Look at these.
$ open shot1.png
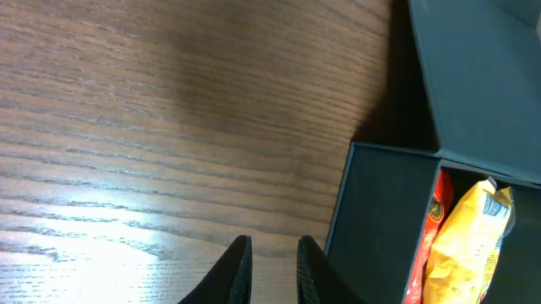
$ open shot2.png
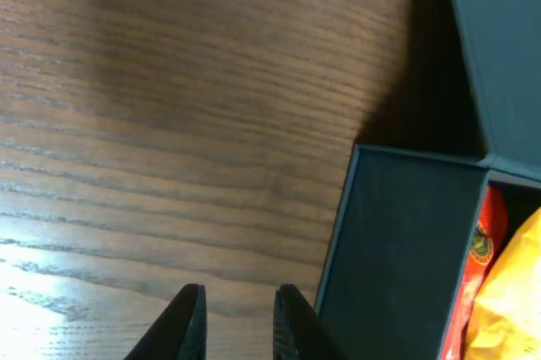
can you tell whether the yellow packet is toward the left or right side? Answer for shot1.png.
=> Right.
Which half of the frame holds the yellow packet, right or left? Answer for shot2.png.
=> Right.
